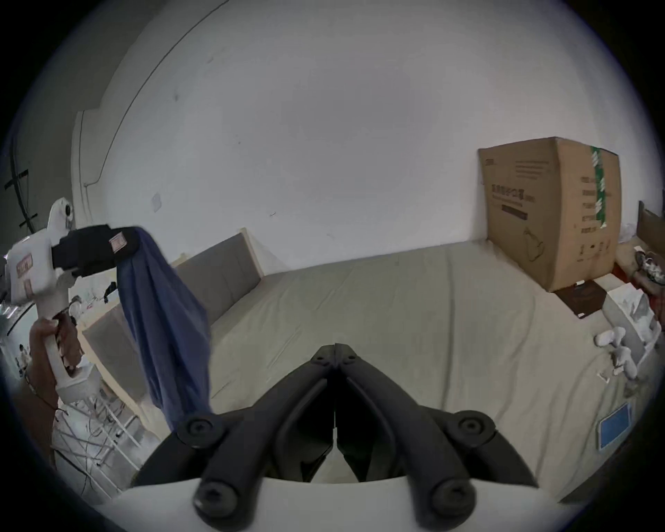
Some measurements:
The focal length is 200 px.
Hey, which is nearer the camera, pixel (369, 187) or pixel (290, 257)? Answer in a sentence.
Of pixel (369, 187) and pixel (290, 257), nearest the camera position is pixel (369, 187).
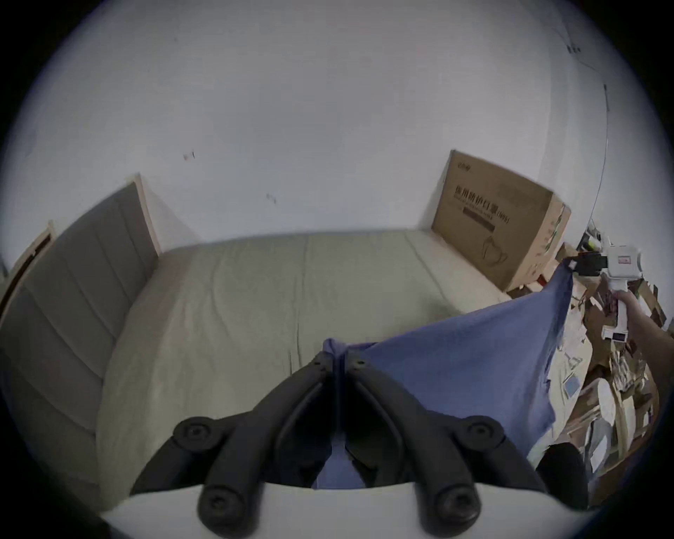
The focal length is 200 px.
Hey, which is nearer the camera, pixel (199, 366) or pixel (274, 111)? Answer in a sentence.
Of pixel (199, 366) and pixel (274, 111), nearest the camera position is pixel (199, 366).
